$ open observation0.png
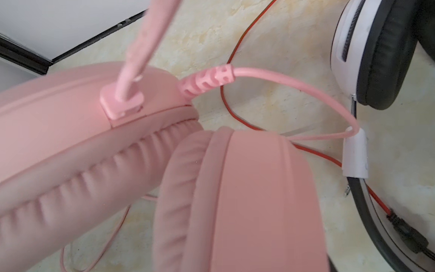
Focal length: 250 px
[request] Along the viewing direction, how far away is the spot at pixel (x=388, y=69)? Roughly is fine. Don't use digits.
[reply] Fifteen centimetres
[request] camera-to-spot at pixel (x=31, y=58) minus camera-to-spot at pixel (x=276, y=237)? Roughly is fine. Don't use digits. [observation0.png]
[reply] Sixty-four centimetres
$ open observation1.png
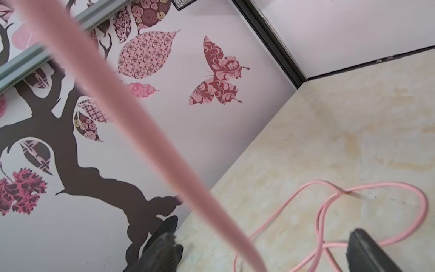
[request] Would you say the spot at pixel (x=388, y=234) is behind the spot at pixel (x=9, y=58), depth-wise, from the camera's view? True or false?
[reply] False
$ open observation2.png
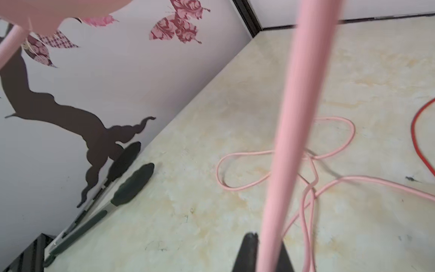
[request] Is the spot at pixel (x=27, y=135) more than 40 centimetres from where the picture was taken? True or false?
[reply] True
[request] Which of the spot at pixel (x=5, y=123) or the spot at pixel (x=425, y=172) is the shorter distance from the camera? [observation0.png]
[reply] The spot at pixel (x=5, y=123)
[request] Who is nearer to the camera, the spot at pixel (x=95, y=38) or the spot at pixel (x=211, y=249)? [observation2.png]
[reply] The spot at pixel (x=211, y=249)
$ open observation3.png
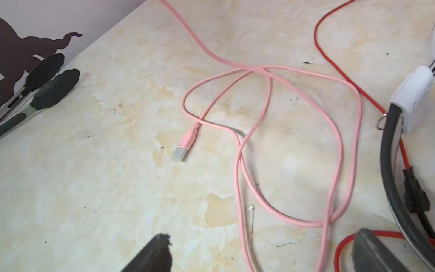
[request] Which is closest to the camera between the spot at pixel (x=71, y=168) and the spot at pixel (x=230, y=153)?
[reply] The spot at pixel (x=230, y=153)
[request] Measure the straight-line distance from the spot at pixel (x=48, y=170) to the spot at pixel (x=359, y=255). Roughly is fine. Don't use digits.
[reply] Forty-three centimetres
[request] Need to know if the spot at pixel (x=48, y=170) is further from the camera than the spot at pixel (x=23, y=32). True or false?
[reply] False
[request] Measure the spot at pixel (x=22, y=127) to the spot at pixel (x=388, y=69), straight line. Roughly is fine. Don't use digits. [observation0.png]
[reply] Nineteen centimetres
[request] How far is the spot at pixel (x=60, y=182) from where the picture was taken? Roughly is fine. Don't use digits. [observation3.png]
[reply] Thirty-eight centimetres
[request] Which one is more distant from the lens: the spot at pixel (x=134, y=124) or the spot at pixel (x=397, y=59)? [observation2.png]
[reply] The spot at pixel (x=134, y=124)
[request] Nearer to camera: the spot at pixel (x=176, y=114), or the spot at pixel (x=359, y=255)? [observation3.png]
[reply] The spot at pixel (x=359, y=255)
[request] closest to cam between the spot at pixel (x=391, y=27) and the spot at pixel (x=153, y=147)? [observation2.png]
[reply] The spot at pixel (x=391, y=27)
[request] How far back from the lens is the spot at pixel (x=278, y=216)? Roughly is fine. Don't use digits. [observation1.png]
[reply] Thirty-six centimetres
